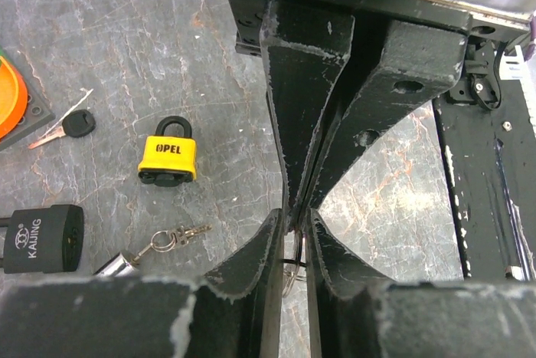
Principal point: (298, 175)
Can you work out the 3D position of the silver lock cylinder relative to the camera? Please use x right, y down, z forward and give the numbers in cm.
(-14.7, 7.5, 27.2)

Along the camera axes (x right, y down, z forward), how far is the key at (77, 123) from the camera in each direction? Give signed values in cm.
(-21.5, -5.0, 32.0)

